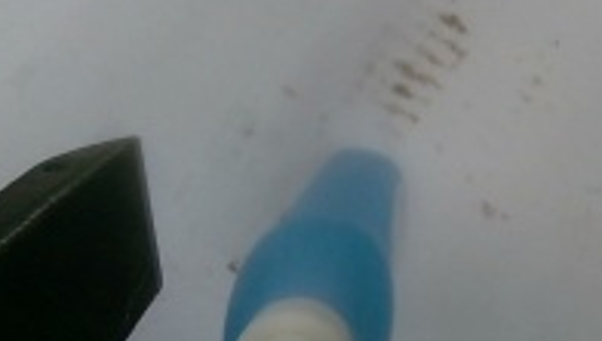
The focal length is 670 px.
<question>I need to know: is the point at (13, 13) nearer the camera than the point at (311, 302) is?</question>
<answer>no</answer>
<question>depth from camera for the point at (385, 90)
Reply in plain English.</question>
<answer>From the viewpoint of this photo, the point at (385, 90) is 35.5 cm away.</answer>
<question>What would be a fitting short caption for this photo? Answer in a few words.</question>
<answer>Blue object above a dirt-marked surface</answer>
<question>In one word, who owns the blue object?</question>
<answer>Unknown</answer>
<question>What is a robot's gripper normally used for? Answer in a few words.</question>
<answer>Grasping and moving objects</answer>
